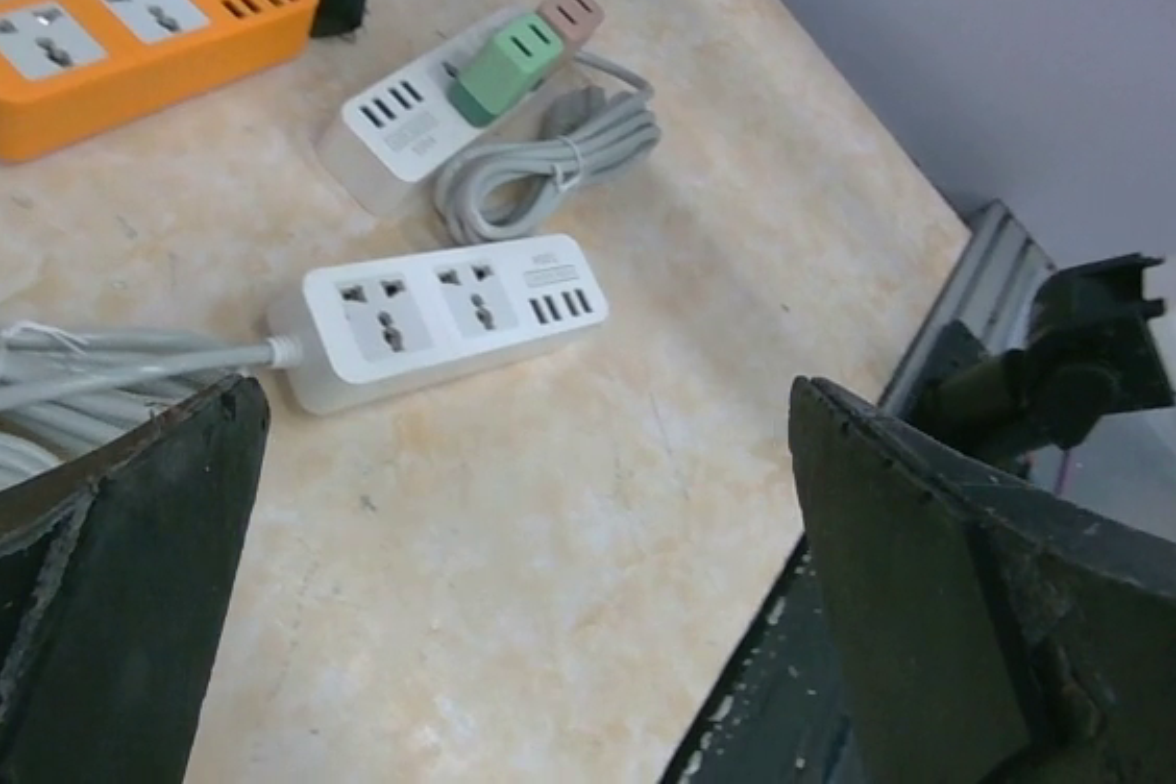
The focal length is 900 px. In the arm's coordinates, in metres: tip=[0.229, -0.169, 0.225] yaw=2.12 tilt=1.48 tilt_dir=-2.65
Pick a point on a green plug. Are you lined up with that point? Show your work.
Green plug: at (499, 76)
Spot straight below the gripper: (227, 649)
Error right in the picture ≈ 0.065 m
Error up in the picture ≈ 0.246 m
Picture right, in the arm's axes = (cos(yaw), sin(yaw)) = (cos(2.12), sin(2.12)) = (-0.522, 0.853)
Picture up, in the arm's axes = (-sin(yaw), cos(yaw)) = (-0.853, -0.522)
Move = error right * picture right + error up * picture up = 0.065 * (-0.522, 0.853) + 0.246 * (-0.853, -0.522) = (-0.244, -0.073) m
New position = tip + move = (0.229, -0.169) + (-0.244, -0.073) = (-0.015, -0.242) m
Distance to move = sqrt((-0.244)^2 + (-0.073)^2) = 0.255 m
Lined up (within 0.02 m)? 0.255 >= 0.02, so no
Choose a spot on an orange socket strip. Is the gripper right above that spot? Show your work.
Orange socket strip: at (76, 55)
Spot straight below the gripper: (227, 649)
Error right in the picture ≈ -0.102 m
Error up in the picture ≈ 0.191 m
Picture right, in the arm's axes = (cos(yaw), sin(yaw)) = (cos(2.12), sin(2.12)) = (-0.522, 0.853)
Picture up, in the arm's axes = (-sin(yaw), cos(yaw)) = (-0.853, -0.522)
Move = error right * picture right + error up * picture up = -0.102 * (-0.522, 0.853) + 0.191 * (-0.853, -0.522) = (-0.110, -0.187) m
New position = tip + move = (0.229, -0.169) + (-0.110, -0.187) = (0.119, -0.356) m
Distance to move = sqrt((-0.110)^2 + (-0.187)^2) = 0.217 m
Lined up (within 0.02 m)? 0.217 >= 0.02, so no
